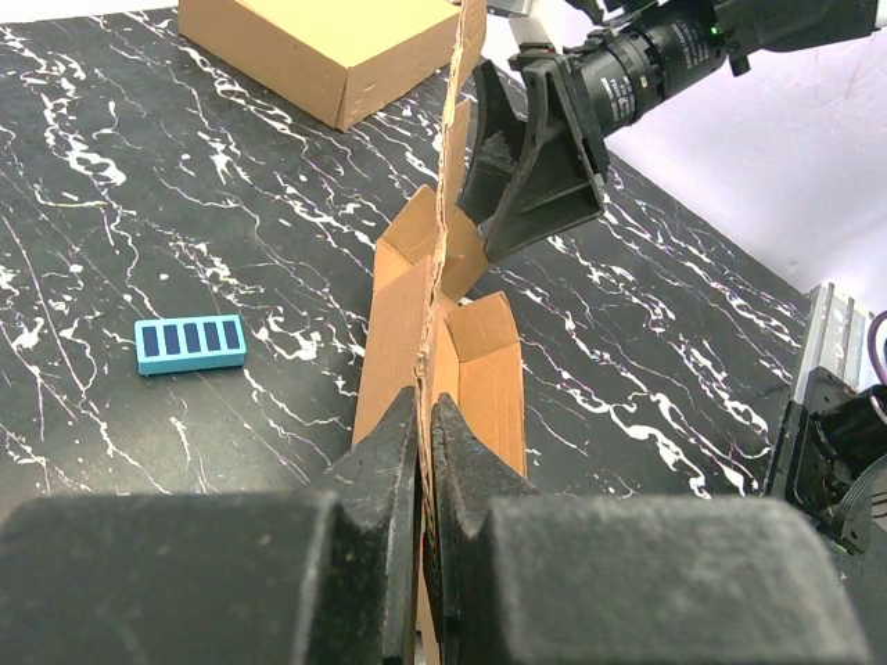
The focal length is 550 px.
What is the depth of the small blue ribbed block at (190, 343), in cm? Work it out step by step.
Real size ≈ 3.2 cm
Edge pixels: (188, 317), (193, 370)
Apparent size = √((193 - 188)² + (370 - 317)²) = 53 px
Distance = focal length × real size / apparent size = 550 × 3.2 / 53 = 33.2 cm
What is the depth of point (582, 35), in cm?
68.6
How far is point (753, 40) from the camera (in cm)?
30.9
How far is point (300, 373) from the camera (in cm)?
34.1
